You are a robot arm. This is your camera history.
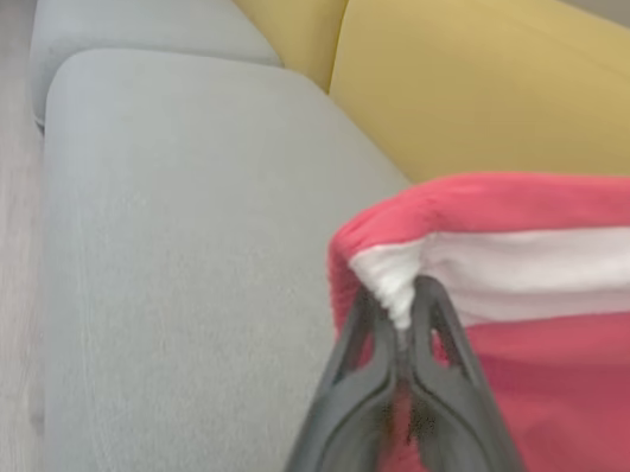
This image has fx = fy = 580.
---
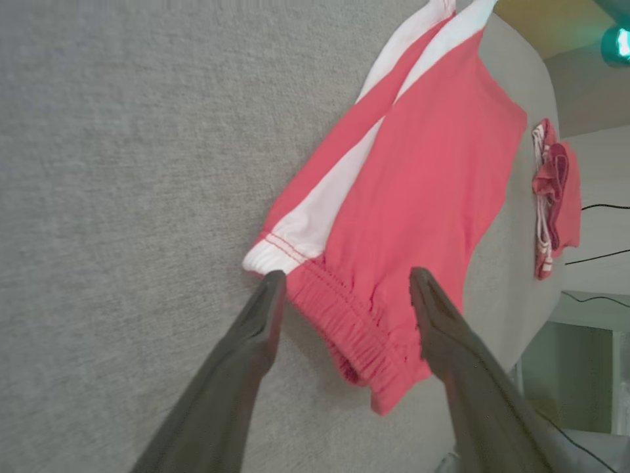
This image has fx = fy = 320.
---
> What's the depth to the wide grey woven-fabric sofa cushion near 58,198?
0.104 metres
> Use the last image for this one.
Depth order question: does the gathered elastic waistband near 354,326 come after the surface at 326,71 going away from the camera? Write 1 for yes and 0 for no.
0
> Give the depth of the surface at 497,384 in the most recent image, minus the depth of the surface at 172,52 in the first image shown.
-1.235 metres
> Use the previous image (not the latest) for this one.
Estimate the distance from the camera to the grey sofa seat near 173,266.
0.664 metres
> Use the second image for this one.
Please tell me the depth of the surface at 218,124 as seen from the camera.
0.135 metres
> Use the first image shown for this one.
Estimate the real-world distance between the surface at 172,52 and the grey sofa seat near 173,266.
0.775 metres
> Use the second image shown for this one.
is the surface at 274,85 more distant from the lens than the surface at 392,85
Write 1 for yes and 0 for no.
0
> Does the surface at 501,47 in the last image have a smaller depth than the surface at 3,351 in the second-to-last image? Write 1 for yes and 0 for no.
1
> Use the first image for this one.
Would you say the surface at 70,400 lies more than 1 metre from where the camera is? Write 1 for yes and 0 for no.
0
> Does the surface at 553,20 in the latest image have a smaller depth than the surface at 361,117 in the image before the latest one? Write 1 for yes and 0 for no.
1
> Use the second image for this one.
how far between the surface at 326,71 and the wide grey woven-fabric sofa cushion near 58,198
0.131 metres
